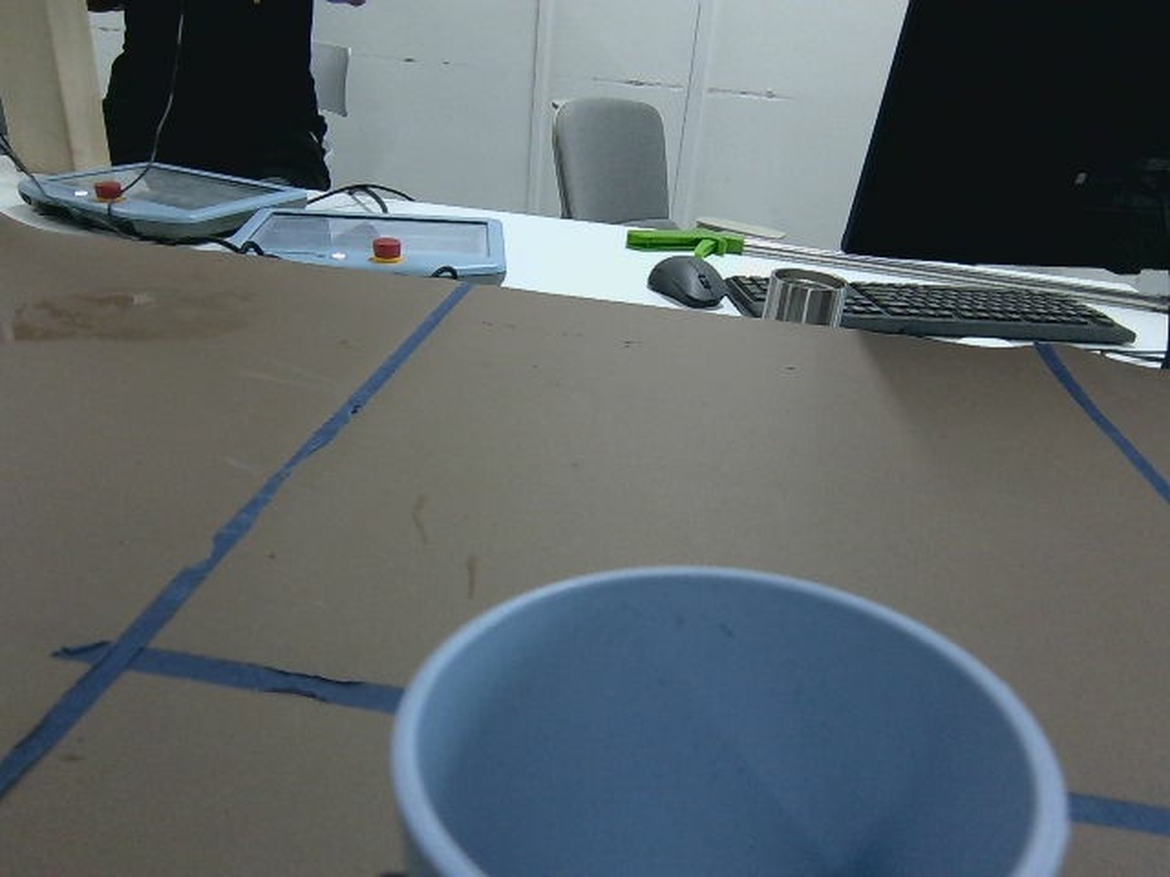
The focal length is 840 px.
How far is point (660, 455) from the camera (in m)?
0.40
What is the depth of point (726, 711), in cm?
15.0
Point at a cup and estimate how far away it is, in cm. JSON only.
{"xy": [660, 720], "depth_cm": 15.1}
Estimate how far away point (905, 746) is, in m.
0.13
